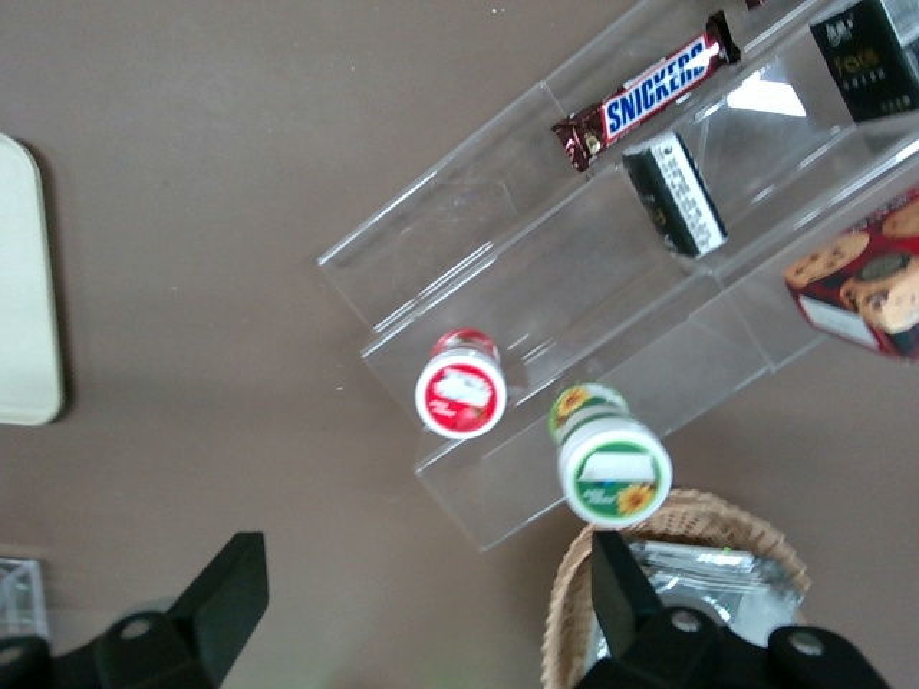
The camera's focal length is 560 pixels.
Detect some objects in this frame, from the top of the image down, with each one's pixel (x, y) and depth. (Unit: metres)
- small black box: [870, 48], 0.318 m
- Snickers candy bar: [590, 131], 0.418 m
- Snickers candy bar: [666, 180], 0.329 m
- clear plastic container: [444, 227], 0.480 m
- clear plastic container: [590, 266], 0.403 m
- red cookie box: [860, 286], 0.269 m
- white plastic tray: [30, 369], 0.523 m
- red and white bottle: [461, 392], 0.336 m
- white sunflower-label bottle: [613, 471], 0.278 m
- brown wicker basket: [688, 516], 0.499 m
- silver plastic packet: [753, 596], 0.478 m

